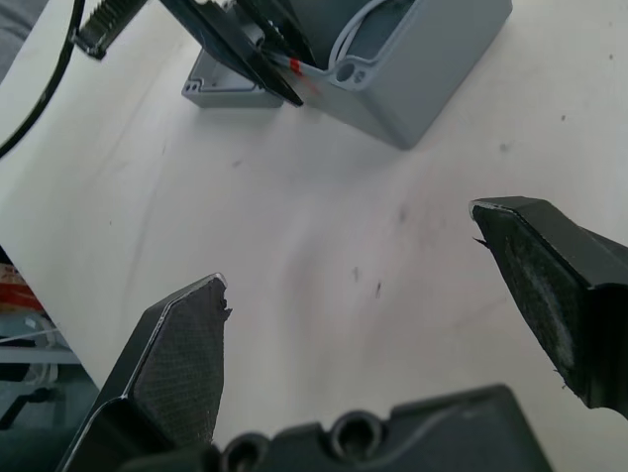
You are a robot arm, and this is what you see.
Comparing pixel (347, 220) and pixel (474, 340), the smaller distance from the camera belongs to pixel (474, 340).
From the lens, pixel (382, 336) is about 13.2 centimetres away.
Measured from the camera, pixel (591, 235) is 6.9 centimetres away.
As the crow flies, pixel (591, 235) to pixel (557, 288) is 1.2 centimetres.
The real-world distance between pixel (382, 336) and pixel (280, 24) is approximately 12.1 centimetres.
